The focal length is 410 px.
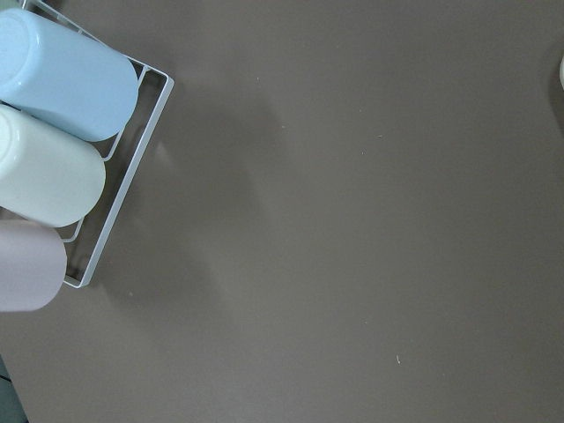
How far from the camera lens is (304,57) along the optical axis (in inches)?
14.97

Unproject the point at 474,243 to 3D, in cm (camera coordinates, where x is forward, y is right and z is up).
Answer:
(36.5, 17.1, -2.6)

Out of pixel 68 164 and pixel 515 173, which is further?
pixel 515 173

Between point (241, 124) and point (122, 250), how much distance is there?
0.170 metres

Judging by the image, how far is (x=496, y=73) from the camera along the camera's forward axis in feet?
1.184

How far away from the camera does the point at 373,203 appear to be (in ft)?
1.230

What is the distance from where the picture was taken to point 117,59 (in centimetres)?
30.0

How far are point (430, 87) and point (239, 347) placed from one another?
29.8 centimetres

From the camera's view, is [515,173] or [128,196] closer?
[515,173]

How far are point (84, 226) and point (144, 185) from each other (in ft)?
0.245

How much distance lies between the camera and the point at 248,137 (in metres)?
0.388

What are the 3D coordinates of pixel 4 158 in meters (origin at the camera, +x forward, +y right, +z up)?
(0.256, -0.174, 0.035)

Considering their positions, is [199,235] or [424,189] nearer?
[424,189]

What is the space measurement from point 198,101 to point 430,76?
0.215 meters

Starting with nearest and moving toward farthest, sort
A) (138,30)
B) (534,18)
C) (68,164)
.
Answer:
(68,164)
(534,18)
(138,30)

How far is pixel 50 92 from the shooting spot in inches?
10.35

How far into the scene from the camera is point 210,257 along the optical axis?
15.50 inches

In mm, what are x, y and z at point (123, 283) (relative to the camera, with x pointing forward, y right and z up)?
(405, -156, -68)

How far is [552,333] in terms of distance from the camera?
0.359m

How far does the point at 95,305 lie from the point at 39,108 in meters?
0.215

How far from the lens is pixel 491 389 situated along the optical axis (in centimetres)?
36.5

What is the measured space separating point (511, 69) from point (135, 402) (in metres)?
0.470

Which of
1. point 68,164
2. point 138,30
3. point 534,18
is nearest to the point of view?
point 68,164
